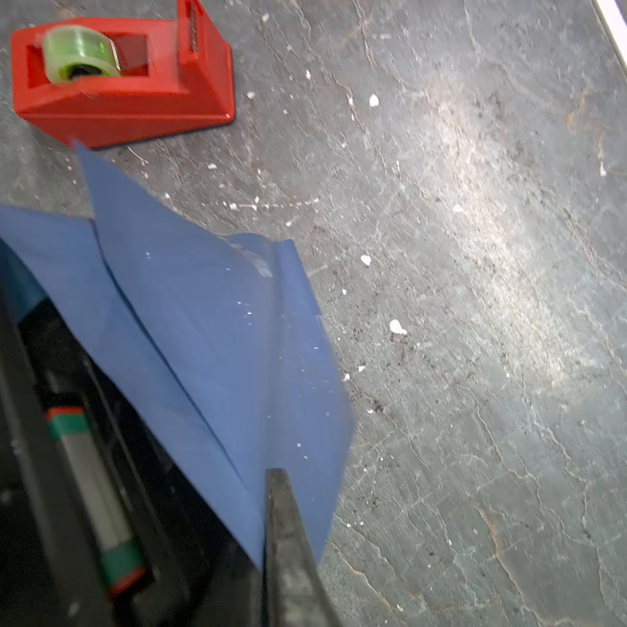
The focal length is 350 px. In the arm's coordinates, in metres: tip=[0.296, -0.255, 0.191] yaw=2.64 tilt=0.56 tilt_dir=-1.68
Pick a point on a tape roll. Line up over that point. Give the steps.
Tape roll: at (80, 50)
Spot straight below the gripper: (320, 380)
Gap right in the picture ≈ -0.148 m
Gap up in the picture ≈ 0.212 m
Picture right, in the arm's axes = (cos(yaw), sin(yaw)) = (cos(2.64), sin(2.64)) = (-0.877, 0.481)
Picture up, in the arm's axes = (-sin(yaw), cos(yaw)) = (-0.481, -0.877)
Move = gap right × picture right + gap up × picture up = -0.148 × (-0.877, 0.481) + 0.212 × (-0.481, -0.877) = (0.028, -0.257) m
Target = tip + move = (0.296, -0.255) + (0.028, -0.257) = (0.324, -0.512) m
Length of the move = √(0.028² + (-0.257)²) = 0.259 m
Lined up before moving (within 0.02 m)? 0.259 ≥ 0.02, so no
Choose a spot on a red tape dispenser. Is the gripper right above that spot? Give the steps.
Red tape dispenser: at (111, 81)
Spot straight below the gripper: (320, 380)
Gap right in the picture ≈ -0.136 m
Gap up in the picture ≈ 0.200 m
Picture right, in the arm's axes = (cos(yaw), sin(yaw)) = (cos(2.64), sin(2.64)) = (-0.877, 0.481)
Picture up, in the arm's axes = (-sin(yaw), cos(yaw)) = (-0.481, -0.877)
Move = gap right × picture right + gap up × picture up = -0.136 × (-0.877, 0.481) + 0.200 × (-0.481, -0.877) = (0.023, -0.241) m
Target = tip + move = (0.296, -0.255) + (0.023, -0.241) = (0.319, -0.496) m
Length of the move = √(0.023² + (-0.241)²) = 0.242 m
Lined up (within 0.02 m)? 0.242 ≥ 0.02, so no
